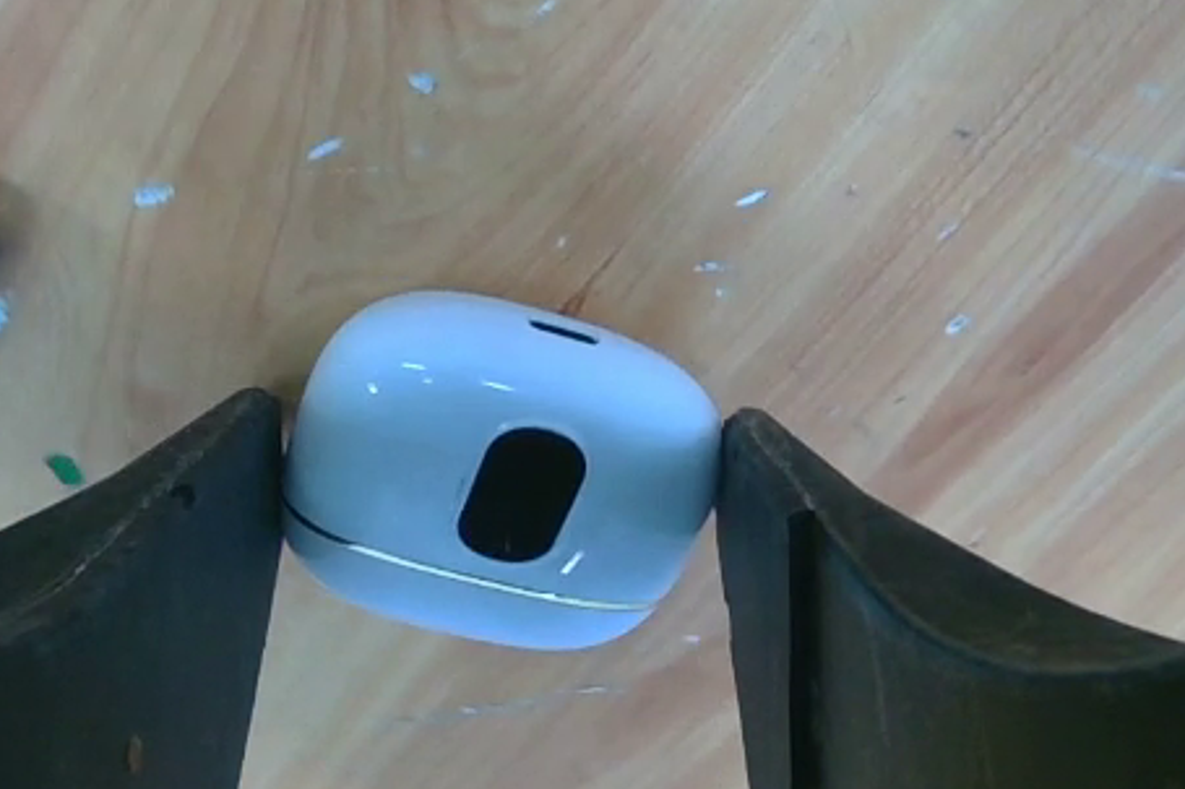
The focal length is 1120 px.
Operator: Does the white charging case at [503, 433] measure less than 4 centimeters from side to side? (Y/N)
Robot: N
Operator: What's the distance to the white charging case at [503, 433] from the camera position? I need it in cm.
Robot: 13.5
